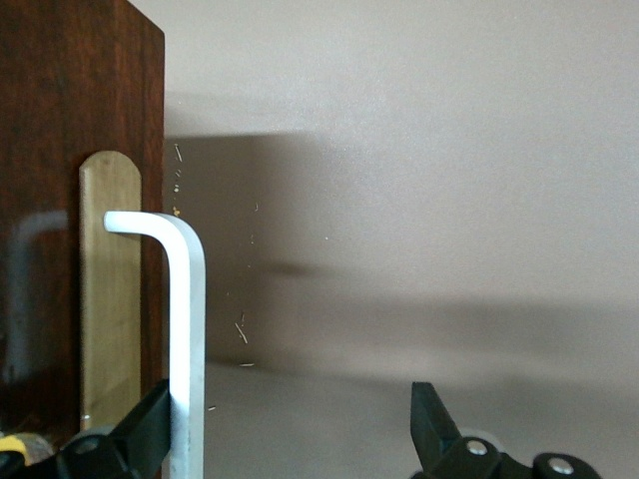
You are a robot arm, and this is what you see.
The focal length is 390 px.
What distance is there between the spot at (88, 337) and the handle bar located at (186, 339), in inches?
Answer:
1.6 in
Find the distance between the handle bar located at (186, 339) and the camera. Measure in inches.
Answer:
5.2 in
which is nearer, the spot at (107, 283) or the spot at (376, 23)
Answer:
the spot at (107, 283)
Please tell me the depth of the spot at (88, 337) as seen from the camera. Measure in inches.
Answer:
5.5 in
